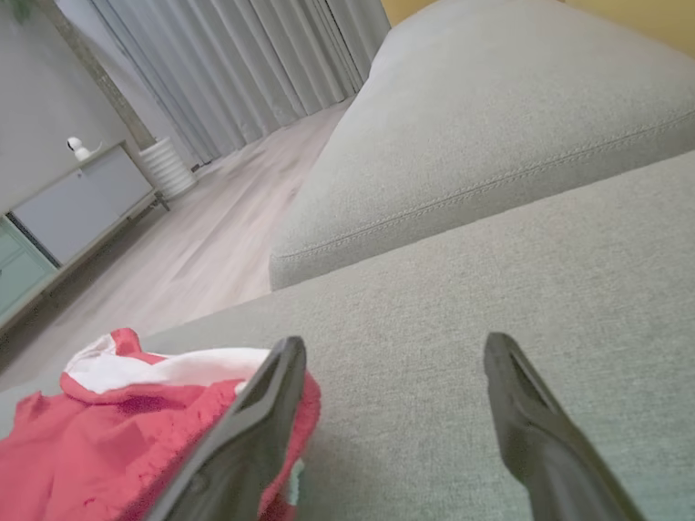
- distance from camera to point (516, 60)?
- 0.66 m
- From where the camera is, is point (185, 122) the more distant one compared to point (319, 27)? Return a boolean.
- True
- What's the depth of point (546, 79) in this frame?
- 0.54 m
- Estimate how far from the lens point (478, 182) is.
- 0.46 m
- I want to know how far point (5, 72) is from the camera.
- 2.76 m
